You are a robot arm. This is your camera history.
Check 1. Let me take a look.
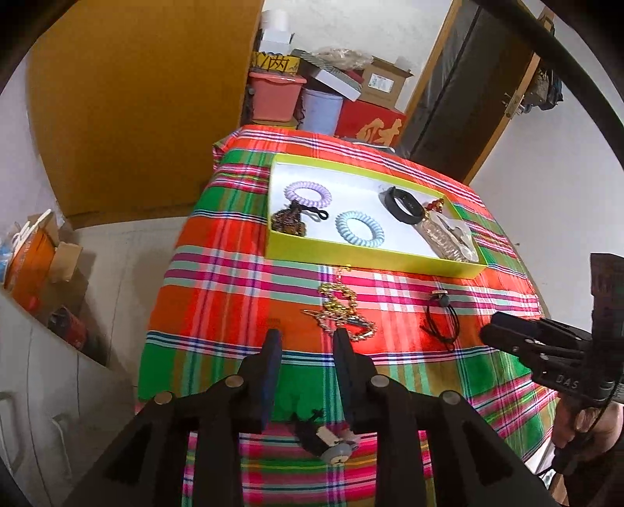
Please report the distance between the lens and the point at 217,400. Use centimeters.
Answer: 6.7 centimetres
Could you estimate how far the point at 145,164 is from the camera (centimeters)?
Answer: 59.8 centimetres
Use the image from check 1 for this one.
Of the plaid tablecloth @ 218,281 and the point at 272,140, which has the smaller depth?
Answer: the plaid tablecloth @ 218,281
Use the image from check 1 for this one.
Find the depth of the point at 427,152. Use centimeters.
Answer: 171.1 centimetres
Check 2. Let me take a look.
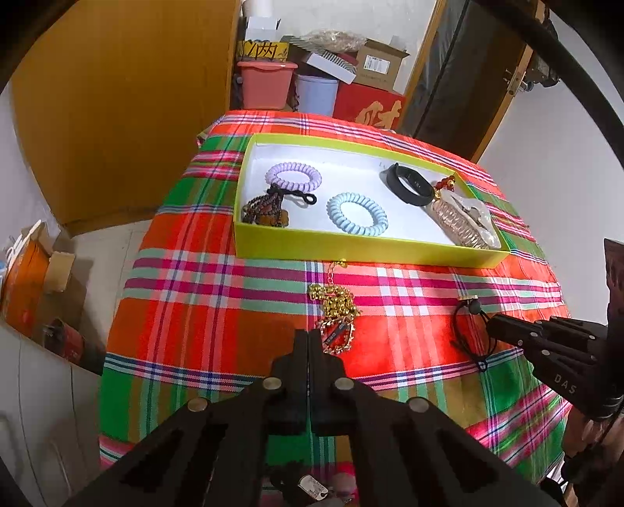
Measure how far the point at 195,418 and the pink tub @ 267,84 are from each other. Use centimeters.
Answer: 96.4 centimetres
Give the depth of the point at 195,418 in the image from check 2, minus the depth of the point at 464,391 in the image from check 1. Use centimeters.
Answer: -11.9 centimetres
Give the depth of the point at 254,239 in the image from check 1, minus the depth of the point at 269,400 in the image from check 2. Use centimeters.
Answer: 15.3 centimetres
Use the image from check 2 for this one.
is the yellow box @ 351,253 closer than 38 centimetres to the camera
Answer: yes
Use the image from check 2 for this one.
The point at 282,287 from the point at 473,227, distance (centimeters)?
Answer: 19.5 centimetres
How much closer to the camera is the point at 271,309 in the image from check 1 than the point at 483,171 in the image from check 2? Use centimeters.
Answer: 22.7 centimetres
